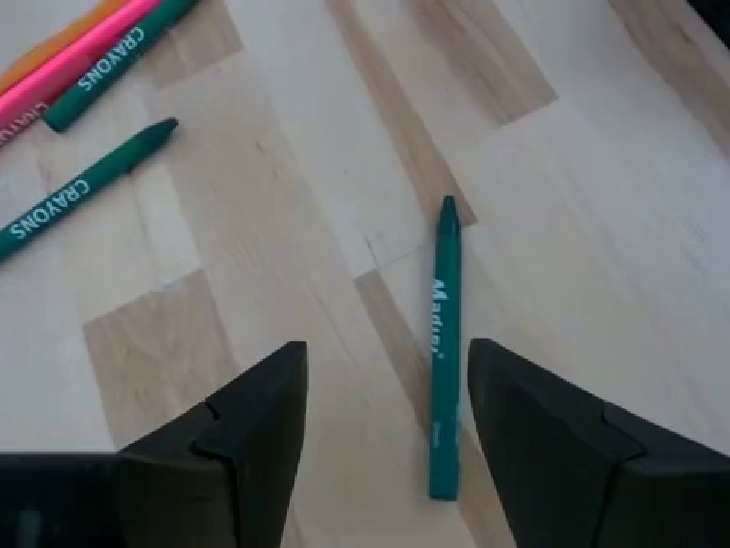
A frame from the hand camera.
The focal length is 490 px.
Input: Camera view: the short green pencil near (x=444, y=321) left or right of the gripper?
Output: To line up with the short green pencil near (x=444, y=321), the gripper must shift right.
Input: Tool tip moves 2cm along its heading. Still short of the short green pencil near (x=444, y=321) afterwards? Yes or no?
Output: yes
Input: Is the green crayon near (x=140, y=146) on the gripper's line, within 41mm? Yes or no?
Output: no
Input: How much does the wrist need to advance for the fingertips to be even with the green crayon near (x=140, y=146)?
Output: The fingertips would come level with the green crayon near (x=140, y=146) after a forward move of 8.4cm.
